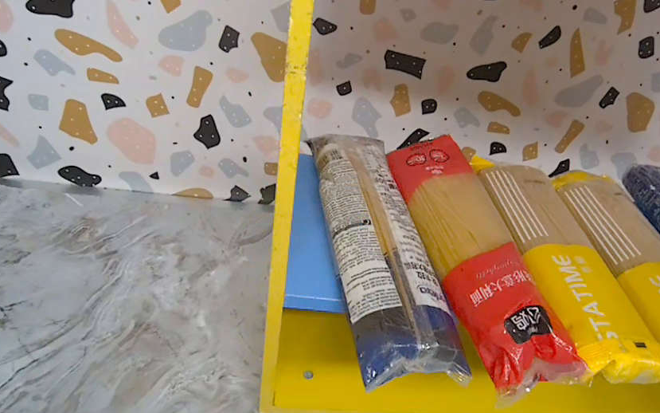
Tell me the distance between the camera and pixel (472, 143). Tell me briefly.
Answer:
I'd say 74.1cm.
Camera-wise, pixel (220, 49) or pixel (595, 289), which is closer? Tell me briefly.
Answer:
pixel (595, 289)
Please compute the straight-line distance between pixel (472, 143) and pixel (220, 49). Tell me briefly.
Answer:
~34.8cm
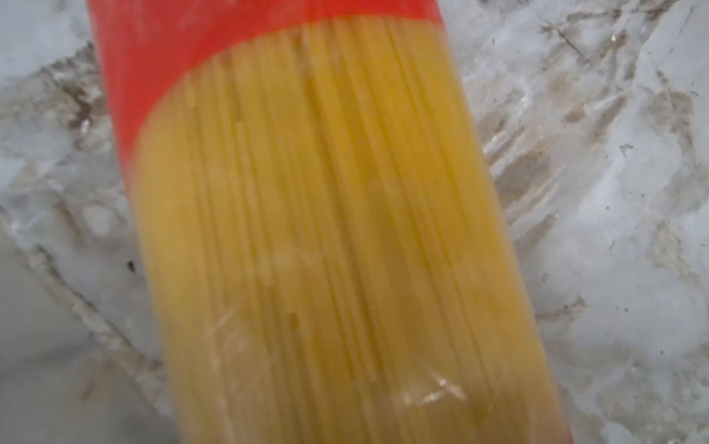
Tell me the distance between the camera and pixel (450, 314). Tell me briefly.
Answer:
I'd say 8.2cm.
Camera-wise, pixel (248, 46) or pixel (672, 203), which is closer? Tell me briefly.
Answer:
pixel (248, 46)
Please compute the straight-line distance between pixel (292, 393) and pixel (657, 42). Tell me briefly.
Answer:
~14.6cm
